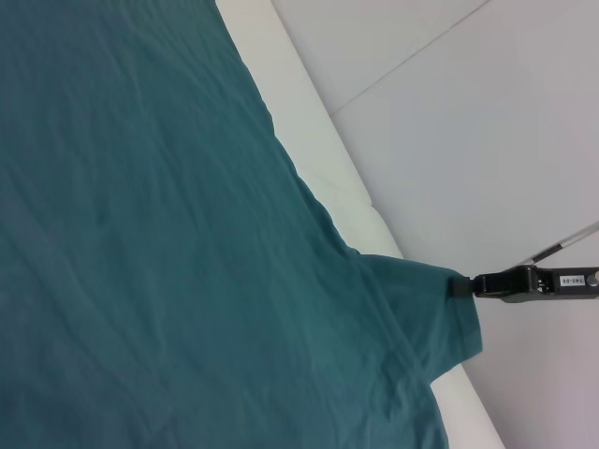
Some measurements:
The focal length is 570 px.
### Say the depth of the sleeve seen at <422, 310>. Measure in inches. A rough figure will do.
~23 inches.

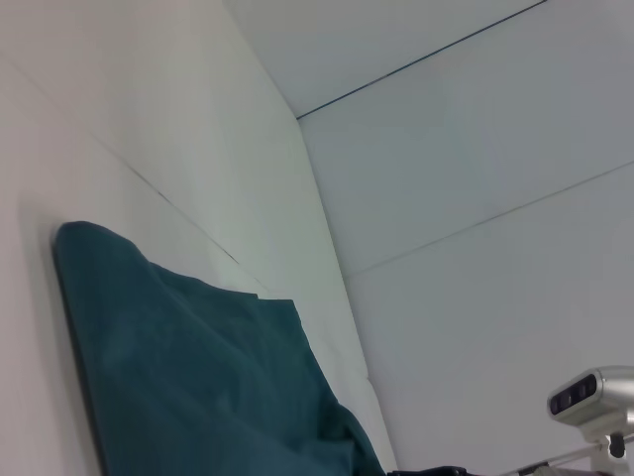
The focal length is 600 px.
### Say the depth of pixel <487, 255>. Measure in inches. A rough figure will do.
~38 inches.

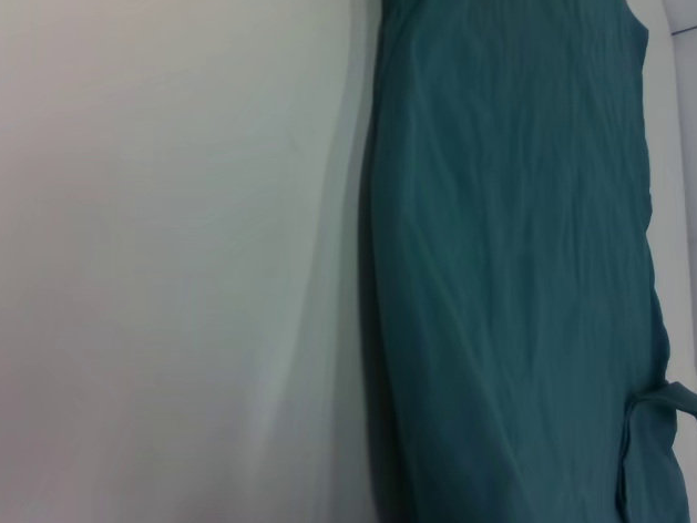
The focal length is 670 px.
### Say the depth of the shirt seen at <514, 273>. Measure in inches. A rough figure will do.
~13 inches.

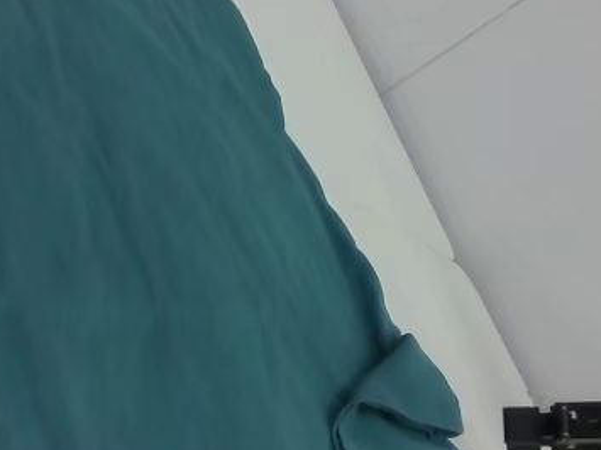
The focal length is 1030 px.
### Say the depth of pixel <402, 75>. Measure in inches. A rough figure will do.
~39 inches.

